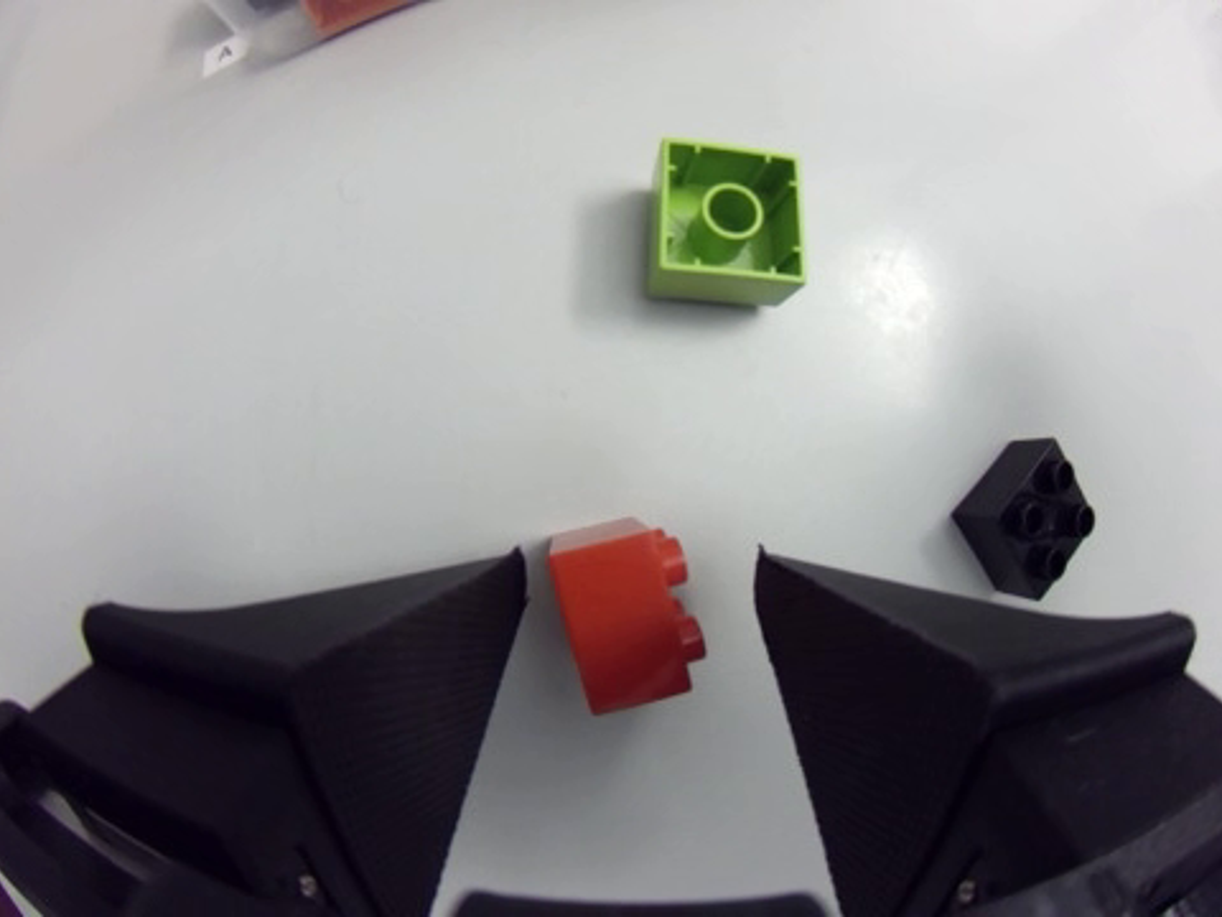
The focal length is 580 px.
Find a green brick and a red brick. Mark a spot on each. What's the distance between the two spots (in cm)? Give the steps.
Green brick: pixel (729, 222), depth ~ 12.5 cm
Red brick: pixel (622, 622), depth ~ 9.6 cm
Gap in the image plane ~ 8.3 cm
Depth gap = 12.5 - 9.6 = 2.9 cm
Straight-line distance = sqrt(gap in the image plane**2 + depth gap**2) = sqrt(8.3**2 + 2.9**2) = 8.8 cm
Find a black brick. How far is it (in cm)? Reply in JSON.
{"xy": [1024, 520], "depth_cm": 11.9}
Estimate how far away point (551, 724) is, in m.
0.123
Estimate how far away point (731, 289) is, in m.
0.122
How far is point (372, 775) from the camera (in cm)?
5.1
